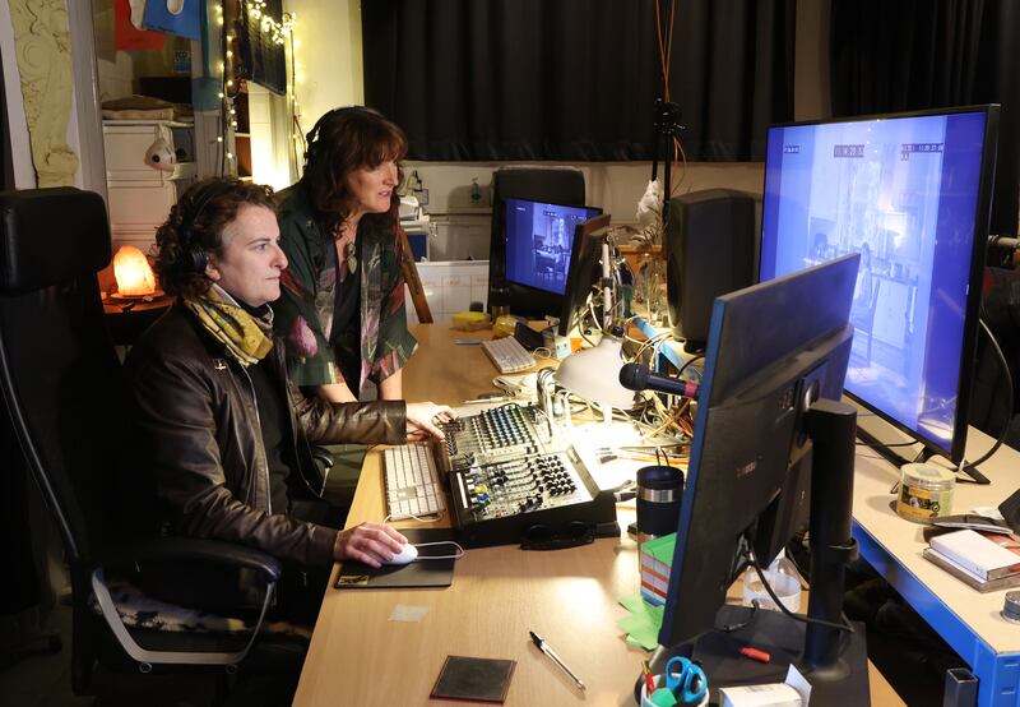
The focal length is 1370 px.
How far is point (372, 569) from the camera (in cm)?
211.7
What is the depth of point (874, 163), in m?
2.312
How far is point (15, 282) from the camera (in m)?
2.160
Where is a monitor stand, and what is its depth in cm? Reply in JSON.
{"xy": [824, 596], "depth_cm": 178.1}
